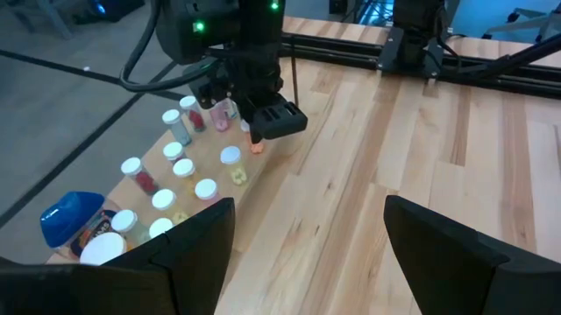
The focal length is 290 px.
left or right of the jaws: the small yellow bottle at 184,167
left
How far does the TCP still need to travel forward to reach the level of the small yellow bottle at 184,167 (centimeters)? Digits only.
25
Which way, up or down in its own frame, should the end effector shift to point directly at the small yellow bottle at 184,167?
down
